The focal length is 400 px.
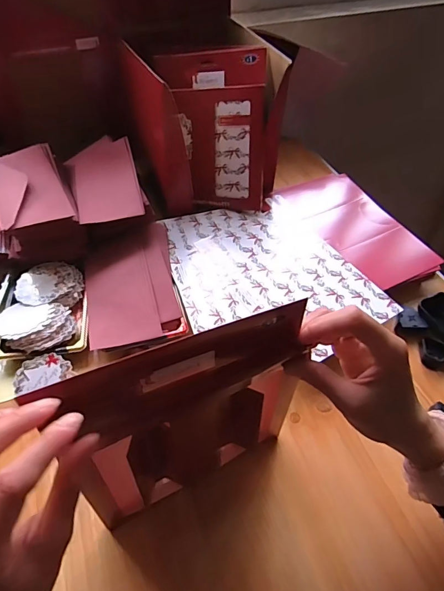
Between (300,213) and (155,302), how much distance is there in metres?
0.291

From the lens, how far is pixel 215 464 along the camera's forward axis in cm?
39.1

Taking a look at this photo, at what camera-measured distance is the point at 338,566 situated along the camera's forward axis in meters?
0.377

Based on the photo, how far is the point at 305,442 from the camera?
452mm

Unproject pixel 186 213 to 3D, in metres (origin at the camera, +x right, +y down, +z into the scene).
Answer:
(-0.061, -0.141, 0.665)

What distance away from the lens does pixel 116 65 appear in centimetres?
66.7

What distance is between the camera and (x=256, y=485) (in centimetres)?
41.6

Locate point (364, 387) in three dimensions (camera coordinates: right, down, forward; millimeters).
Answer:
(107, 68, 304)

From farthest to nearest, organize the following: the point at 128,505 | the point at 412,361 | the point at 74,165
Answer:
the point at 74,165
the point at 412,361
the point at 128,505

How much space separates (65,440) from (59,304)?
1.164 ft

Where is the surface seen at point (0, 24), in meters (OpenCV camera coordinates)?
(-0.337, -0.414, 0.572)

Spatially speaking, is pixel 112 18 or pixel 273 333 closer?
pixel 273 333

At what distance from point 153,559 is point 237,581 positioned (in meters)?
0.079

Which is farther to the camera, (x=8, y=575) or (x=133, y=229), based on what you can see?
(x=133, y=229)

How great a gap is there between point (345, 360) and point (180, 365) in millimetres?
158

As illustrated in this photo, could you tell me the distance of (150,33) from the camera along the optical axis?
655mm

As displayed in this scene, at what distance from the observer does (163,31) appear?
0.658m

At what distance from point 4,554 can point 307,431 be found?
0.334 m

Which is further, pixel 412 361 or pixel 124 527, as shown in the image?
pixel 412 361

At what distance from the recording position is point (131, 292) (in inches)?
21.73

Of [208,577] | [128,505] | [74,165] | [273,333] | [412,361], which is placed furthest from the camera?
[74,165]

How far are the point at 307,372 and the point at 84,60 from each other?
63.3 cm

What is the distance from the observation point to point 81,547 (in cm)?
38.1
